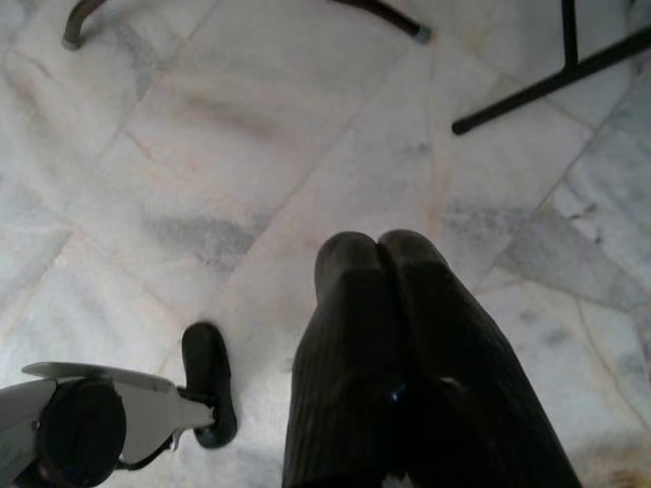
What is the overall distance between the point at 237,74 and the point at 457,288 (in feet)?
2.308

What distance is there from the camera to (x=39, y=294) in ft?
2.280

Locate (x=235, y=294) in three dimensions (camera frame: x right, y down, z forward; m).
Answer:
(-0.145, 0.084, 0.659)

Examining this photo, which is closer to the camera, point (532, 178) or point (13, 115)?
point (532, 178)

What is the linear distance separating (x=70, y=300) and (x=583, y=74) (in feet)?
2.674

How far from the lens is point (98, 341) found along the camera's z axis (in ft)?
2.219

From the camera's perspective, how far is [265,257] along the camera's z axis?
2.161 feet

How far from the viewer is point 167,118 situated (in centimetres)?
69.7

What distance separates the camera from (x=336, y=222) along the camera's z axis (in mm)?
656

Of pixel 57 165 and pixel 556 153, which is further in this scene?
pixel 57 165

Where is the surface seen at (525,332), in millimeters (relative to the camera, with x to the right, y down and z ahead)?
(307, 141, 636)

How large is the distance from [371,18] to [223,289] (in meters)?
0.507

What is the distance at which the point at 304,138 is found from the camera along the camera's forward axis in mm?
672

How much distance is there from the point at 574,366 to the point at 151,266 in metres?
0.683

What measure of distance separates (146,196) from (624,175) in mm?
761

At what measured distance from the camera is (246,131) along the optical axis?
68.0 centimetres

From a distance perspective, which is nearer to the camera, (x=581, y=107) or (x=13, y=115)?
(x=581, y=107)

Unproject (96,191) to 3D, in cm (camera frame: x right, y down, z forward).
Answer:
(-39.3, -8.5, 70.0)

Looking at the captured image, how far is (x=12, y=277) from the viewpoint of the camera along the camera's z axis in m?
0.704

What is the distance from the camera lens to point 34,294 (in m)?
0.696

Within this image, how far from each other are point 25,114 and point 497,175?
81.8 cm
